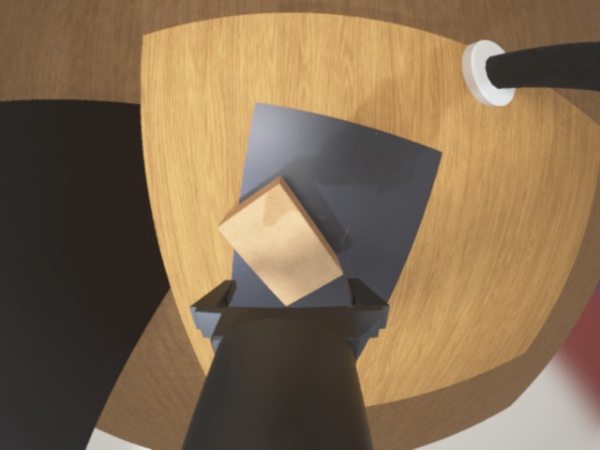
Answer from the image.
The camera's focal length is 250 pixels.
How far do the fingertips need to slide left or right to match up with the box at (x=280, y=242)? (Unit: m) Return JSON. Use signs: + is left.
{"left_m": 0.012}
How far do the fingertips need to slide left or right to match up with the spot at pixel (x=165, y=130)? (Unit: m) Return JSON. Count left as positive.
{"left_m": 0.144}
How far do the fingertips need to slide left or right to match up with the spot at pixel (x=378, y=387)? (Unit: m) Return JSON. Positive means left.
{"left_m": -0.175}
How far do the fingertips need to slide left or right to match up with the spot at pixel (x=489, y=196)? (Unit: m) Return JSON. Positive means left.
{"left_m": -0.281}
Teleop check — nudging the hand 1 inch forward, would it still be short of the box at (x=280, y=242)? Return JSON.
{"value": true}
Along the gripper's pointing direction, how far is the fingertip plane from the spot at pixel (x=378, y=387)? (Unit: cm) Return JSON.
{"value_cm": 14.8}
